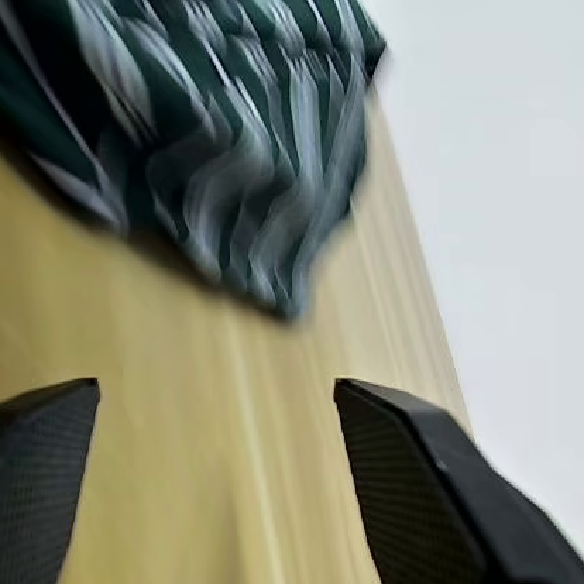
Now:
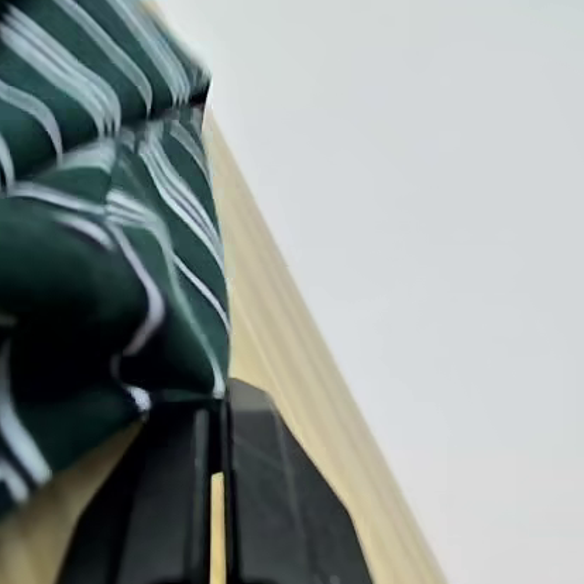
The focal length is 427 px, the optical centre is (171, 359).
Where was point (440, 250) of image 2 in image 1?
out of view
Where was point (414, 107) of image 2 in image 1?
out of view
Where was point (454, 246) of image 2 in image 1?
out of view
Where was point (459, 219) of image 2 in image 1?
out of view
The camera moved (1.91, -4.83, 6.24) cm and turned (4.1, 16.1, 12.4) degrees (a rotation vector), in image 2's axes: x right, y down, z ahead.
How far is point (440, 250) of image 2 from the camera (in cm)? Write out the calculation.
In image 1: out of view, so can't triangulate
Depth by eye ≈ 48.0 cm
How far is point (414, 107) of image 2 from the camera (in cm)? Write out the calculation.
In image 1: out of view, so can't triangulate
Depth by eye ≈ 48.0 cm
